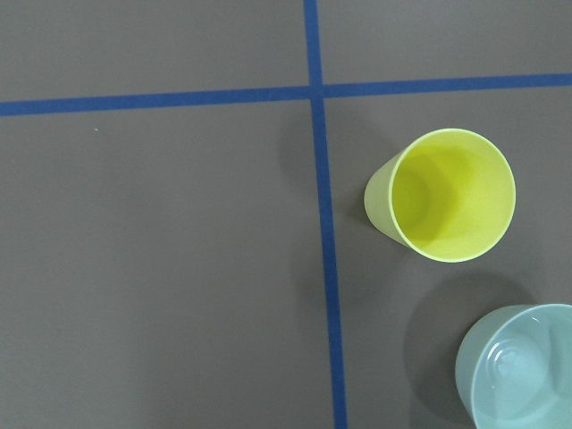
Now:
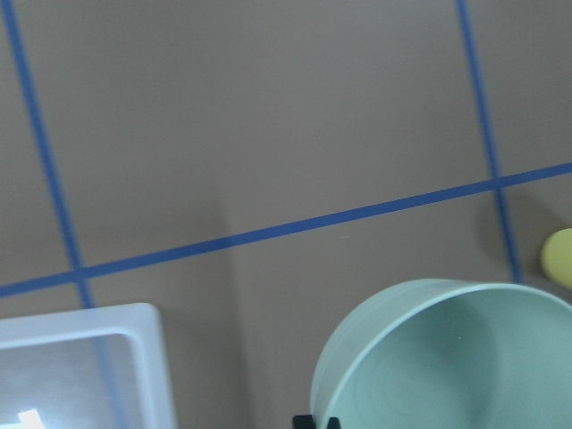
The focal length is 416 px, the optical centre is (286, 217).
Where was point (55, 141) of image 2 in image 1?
out of view
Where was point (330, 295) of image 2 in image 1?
[69, 204]
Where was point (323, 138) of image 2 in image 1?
out of view
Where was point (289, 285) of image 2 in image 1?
[13, 182]
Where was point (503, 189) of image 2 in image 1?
[323, 101]
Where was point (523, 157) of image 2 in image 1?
[354, 64]
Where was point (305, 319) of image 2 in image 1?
[30, 231]
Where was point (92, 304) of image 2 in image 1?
out of view
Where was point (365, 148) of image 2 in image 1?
[140, 20]
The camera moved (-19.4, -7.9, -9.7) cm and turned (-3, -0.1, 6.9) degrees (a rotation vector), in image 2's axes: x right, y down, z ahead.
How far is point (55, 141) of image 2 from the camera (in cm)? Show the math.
In image 1: out of view, so can't triangulate
Estimated depth ≈ 35.6 cm
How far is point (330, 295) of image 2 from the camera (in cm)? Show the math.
In image 1: (69, 204)
Lens distortion: small
Without the rotation = (69, 204) rotated by (3, 0.1, -6.9) degrees = (68, 208)
Shift in x = 68 - 330 = -262 px
Pixels from centre = 68 - 286 = -218 px
Depth = (focal length · move right - pixels from centre · move ahead) / shift = (416 · (-19.4) - (-218) · (-9.7)) / (-262) = (-8070.4 - 2114.6) / (-262) = -10185 / (-262) = 38.9 cm
